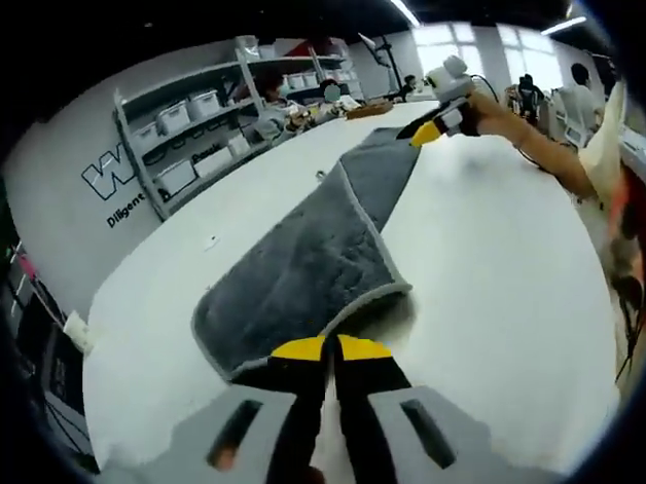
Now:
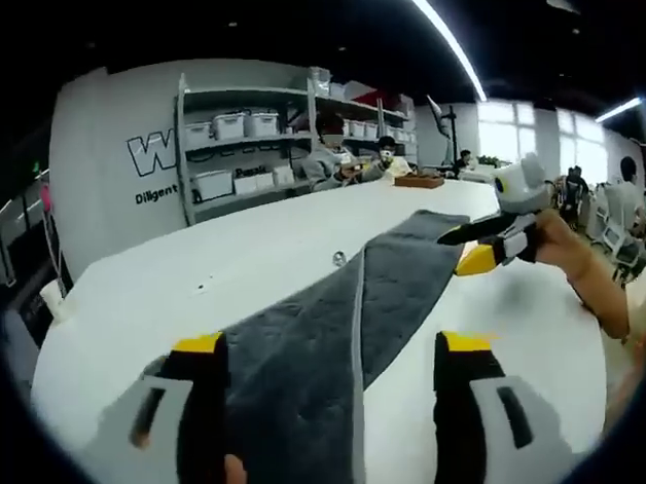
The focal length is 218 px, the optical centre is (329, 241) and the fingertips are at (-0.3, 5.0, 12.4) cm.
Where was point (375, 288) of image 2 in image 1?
[358, 180]
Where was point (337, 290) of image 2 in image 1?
[330, 190]
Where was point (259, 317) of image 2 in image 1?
[276, 227]
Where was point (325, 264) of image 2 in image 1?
[311, 183]
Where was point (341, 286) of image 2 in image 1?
[331, 187]
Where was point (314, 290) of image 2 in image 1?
[310, 197]
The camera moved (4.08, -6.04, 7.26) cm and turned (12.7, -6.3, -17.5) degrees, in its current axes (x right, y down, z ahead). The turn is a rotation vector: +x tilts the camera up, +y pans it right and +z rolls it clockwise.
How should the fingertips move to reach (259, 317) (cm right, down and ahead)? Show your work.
Same point in image 1: (276, 227)
Lens distortion: too large to triangulate
Depth by eye: about 24.1 cm
Right of the camera: about -8.4 cm
Down from the camera: about 9.1 cm
Offset = (right, down, depth) - fingertips = (-8.4, 9.1, 24.1) - (-0.3, 5.0, 12.4) = (-8.1, 4.1, 11.7) cm
Between the fingers? no
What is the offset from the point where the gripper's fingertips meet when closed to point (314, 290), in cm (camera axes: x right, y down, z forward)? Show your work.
Same point in image 1: (310, 197)
Lens distortion: small
Without the rotation = (310, 197) rotated by (-12.7, 6.3, 17.5) degrees = (340, 245)
Shift in y = 245 - 290 = -45 px
Pixels from centre = 245 - 241 = 4 px
Depth = (focal length * move down - pixels from centre * move ahead) / shift = (218 * (-6.04) - 4 * 7.26) / (-45) = (-1316.72 - 29.04) / (-45) = -1345.76 / (-45) = 29.9 cm
Right of the camera: about -2.2 cm
Down from the camera: about 6.9 cm
Offset = (right, down, depth) - fingertips = (-2.2, 6.9, 29.9) - (-0.3, 5.0, 12.4) = (-1.9, 1.9, 17.5) cm
Between the fingers? no
